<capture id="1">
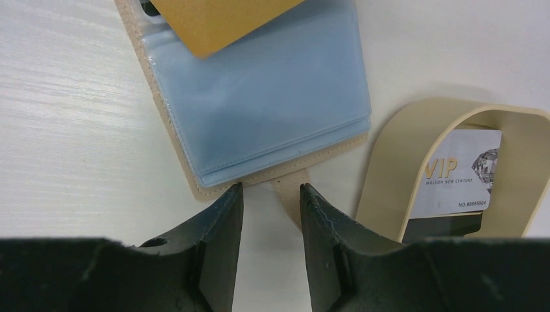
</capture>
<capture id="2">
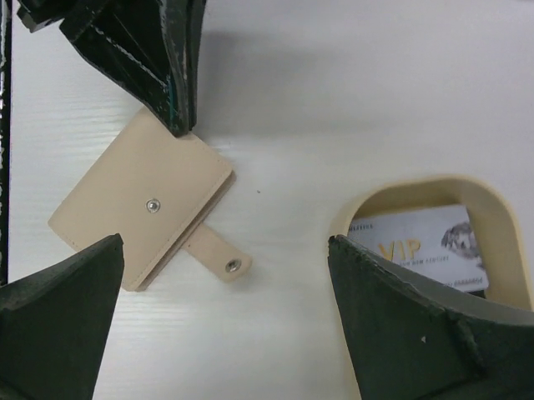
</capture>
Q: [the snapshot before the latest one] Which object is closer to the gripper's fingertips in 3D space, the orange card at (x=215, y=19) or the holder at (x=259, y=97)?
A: The holder.
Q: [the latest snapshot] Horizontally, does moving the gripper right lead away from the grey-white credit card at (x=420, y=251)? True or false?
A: False.
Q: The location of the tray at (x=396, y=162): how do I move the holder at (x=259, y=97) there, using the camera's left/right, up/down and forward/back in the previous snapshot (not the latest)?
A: Right: 70 mm, then down: 30 mm, then forward: 15 mm.
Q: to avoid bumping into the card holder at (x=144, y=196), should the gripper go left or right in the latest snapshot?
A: Right.
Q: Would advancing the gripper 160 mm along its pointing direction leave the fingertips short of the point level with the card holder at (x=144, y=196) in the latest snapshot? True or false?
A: False.
